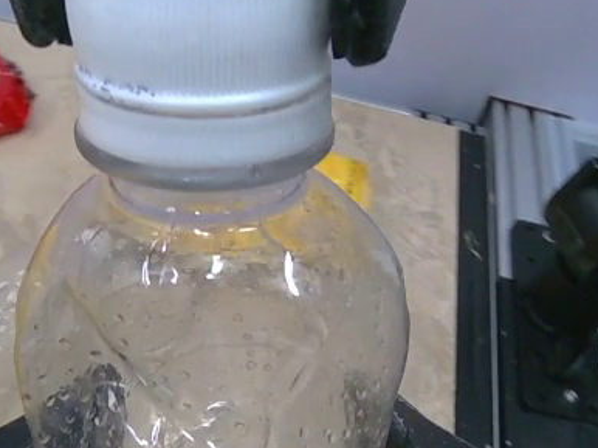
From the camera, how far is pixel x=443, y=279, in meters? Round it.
0.54 meters or so.
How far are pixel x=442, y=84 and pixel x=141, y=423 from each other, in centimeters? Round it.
I get 69 centimeters.
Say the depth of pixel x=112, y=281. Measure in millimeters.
I'd estimate 78 millimeters.
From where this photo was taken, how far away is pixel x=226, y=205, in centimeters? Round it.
It's 7 centimeters away.
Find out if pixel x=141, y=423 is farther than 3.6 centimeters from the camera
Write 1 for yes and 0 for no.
1
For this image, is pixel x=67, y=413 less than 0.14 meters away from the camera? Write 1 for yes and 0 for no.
1
